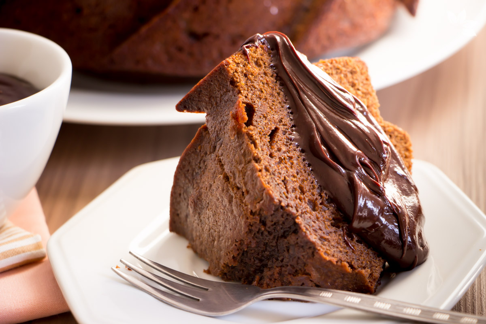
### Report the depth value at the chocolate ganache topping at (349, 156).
Seen from the camera, the chocolate ganache topping at (349, 156) lies at a depth of 275mm.

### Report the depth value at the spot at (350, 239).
Seen from the camera, the spot at (350, 239) lies at a depth of 273mm.

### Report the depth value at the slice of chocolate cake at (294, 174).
Seen from the camera, the slice of chocolate cake at (294, 174) lies at a depth of 273mm.

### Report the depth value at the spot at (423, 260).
Seen from the camera, the spot at (423, 260) lies at a depth of 278mm.

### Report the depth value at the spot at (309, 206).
Seen from the camera, the spot at (309, 206) lies at a depth of 271mm.

